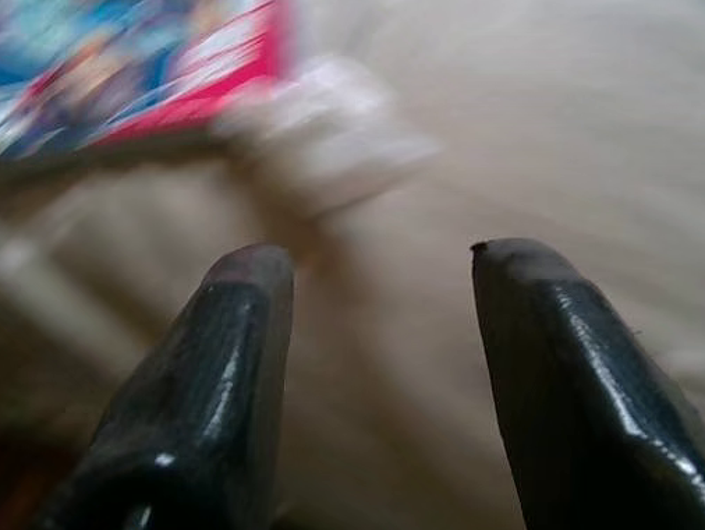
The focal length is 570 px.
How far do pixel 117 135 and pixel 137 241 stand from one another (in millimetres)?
52

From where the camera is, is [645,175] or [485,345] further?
[645,175]

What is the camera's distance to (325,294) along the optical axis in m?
0.229

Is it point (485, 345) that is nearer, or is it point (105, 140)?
point (485, 345)

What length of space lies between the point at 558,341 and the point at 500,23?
288mm

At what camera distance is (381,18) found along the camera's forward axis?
12.21 inches

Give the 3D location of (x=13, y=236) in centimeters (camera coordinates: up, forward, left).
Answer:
(1.3, 26.6, 15.7)

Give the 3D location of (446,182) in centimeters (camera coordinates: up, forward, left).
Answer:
(3.7, 24.5, -4.2)

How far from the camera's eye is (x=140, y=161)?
0.262m

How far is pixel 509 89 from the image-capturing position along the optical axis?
0.903 feet

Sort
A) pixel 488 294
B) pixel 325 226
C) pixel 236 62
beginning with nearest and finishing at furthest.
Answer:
pixel 488 294, pixel 325 226, pixel 236 62

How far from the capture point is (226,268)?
0.080 meters

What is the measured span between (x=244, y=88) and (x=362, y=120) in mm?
60

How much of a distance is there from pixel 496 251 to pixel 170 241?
0.187m

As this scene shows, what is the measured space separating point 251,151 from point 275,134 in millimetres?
14

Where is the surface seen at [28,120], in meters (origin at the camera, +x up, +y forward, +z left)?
(0.069, 0.269, 0.154)

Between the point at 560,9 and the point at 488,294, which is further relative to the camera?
the point at 560,9

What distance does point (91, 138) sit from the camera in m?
0.261

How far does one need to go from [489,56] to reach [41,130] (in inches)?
8.85

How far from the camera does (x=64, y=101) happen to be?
274 millimetres

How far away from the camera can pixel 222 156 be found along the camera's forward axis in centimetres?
26.0

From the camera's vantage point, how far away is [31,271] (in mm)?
263

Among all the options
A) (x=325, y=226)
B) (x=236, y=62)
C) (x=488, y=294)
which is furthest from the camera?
(x=236, y=62)
